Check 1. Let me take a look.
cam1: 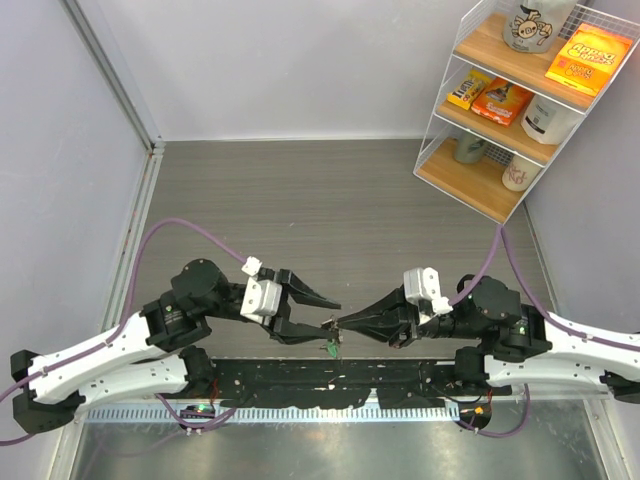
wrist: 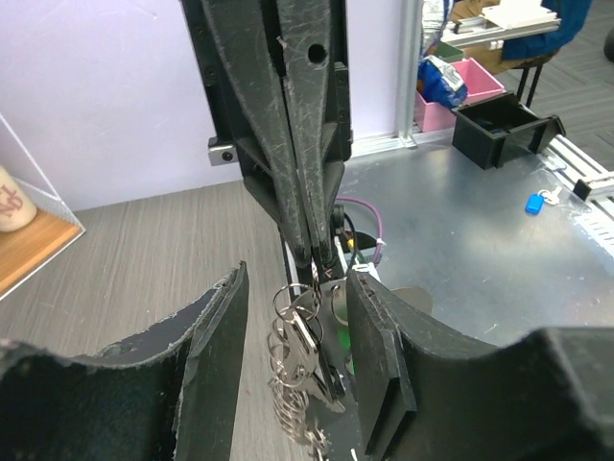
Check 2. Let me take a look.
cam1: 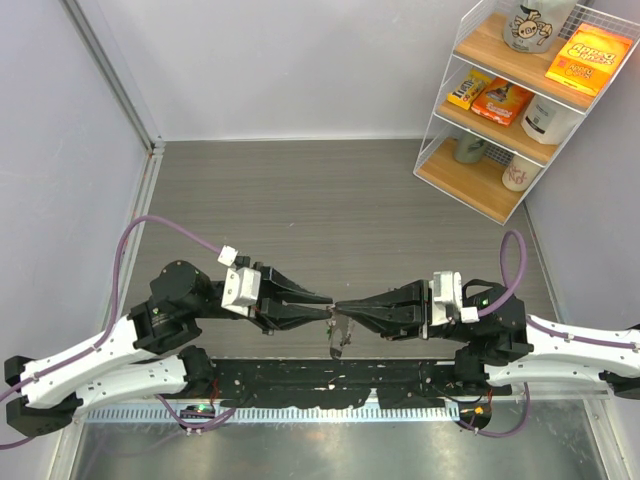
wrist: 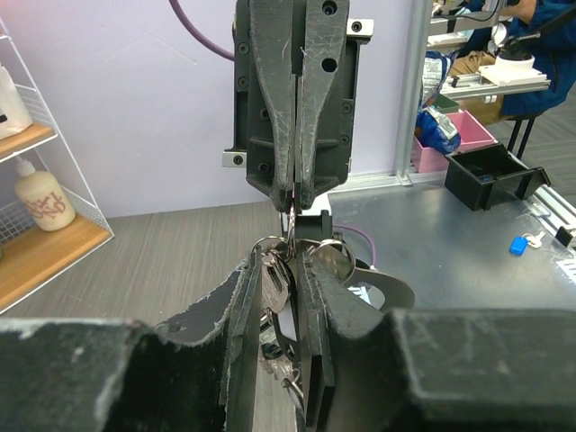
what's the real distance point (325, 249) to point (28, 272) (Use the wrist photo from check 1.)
Around 710 mm.
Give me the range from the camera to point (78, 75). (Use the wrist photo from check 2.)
665 mm from the camera.
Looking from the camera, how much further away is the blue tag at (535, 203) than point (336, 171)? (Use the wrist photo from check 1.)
About 423 mm further away.
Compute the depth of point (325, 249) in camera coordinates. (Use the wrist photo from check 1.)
I'd estimate 142 mm.
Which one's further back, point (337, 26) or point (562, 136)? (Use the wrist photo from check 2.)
Farther: point (562, 136)
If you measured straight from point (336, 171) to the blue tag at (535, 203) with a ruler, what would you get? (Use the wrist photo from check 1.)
About 558 mm.
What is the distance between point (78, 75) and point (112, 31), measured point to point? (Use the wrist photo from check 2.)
Roughly 111 mm.
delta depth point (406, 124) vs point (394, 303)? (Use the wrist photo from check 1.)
Just about 694 mm.
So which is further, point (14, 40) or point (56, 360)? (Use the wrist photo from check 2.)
point (14, 40)
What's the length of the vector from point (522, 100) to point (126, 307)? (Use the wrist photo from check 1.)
It's about 1991 mm.
